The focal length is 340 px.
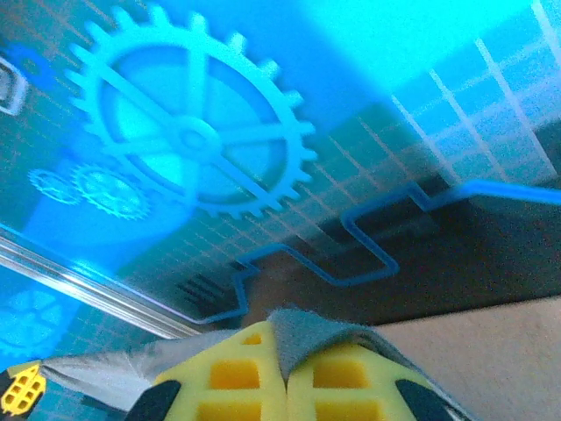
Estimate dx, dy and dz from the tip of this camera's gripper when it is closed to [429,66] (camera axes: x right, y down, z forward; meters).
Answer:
(0.119, -0.155, 0.185)

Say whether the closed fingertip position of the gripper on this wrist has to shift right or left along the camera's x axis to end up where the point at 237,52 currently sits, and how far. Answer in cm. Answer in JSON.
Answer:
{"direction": "left", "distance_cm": 4.1}

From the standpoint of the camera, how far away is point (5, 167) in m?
0.519

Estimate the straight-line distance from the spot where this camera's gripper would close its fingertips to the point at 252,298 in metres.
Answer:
0.631

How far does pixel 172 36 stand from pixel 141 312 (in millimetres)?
750

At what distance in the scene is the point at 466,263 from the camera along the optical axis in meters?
0.466

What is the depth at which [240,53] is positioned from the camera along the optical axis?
0.304 metres

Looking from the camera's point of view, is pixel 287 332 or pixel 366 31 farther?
pixel 366 31

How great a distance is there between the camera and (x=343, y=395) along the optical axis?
0.191 ft

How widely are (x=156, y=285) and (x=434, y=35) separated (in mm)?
706

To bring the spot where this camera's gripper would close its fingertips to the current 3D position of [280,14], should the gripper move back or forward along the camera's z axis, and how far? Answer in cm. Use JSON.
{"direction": "forward", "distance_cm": 17.8}

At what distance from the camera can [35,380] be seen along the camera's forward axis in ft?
1.523

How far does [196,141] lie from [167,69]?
88 millimetres

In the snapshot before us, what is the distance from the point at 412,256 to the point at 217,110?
325mm

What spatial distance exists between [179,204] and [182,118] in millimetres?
163

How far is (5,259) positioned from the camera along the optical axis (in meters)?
0.732

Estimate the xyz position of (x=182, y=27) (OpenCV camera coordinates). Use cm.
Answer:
(-8.6, -16.2, 29.6)

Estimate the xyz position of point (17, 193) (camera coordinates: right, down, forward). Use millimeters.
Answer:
(-448, -35, 574)

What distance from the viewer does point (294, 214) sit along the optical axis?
46.7cm

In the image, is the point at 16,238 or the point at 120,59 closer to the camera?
the point at 120,59

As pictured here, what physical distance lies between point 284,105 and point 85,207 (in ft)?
1.355

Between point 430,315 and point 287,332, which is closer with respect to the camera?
point 287,332

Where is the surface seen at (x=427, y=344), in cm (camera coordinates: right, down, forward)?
(24.3, 21.7, 56.9)

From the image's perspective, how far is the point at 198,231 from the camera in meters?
0.554

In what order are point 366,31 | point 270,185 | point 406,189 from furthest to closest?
1. point 270,185
2. point 406,189
3. point 366,31

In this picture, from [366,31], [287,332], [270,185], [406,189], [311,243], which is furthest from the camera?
[311,243]

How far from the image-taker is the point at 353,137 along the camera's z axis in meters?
0.350
